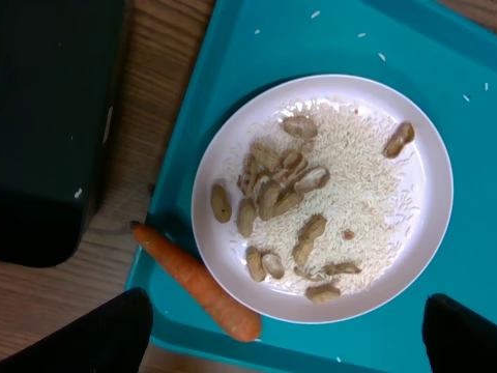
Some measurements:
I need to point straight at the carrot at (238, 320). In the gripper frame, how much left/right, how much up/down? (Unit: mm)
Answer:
36 millimeters to the left, 124 millimeters down
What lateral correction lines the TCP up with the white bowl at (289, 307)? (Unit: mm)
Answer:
1 millimeter to the right
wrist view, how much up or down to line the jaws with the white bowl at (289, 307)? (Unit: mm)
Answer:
128 millimeters down
